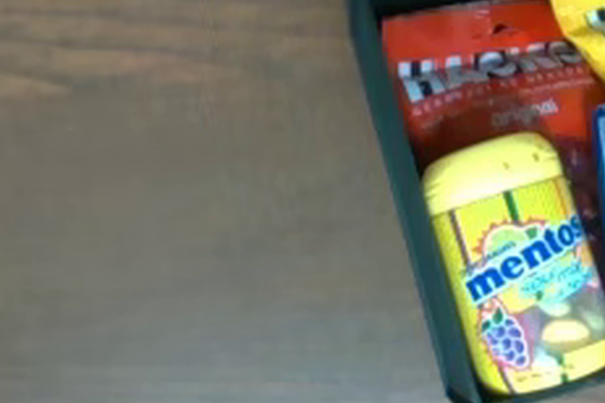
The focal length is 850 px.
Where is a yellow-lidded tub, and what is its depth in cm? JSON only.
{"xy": [514, 247], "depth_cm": 30.8}
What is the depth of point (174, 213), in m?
0.399
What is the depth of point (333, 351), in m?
0.390
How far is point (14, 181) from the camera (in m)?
0.401
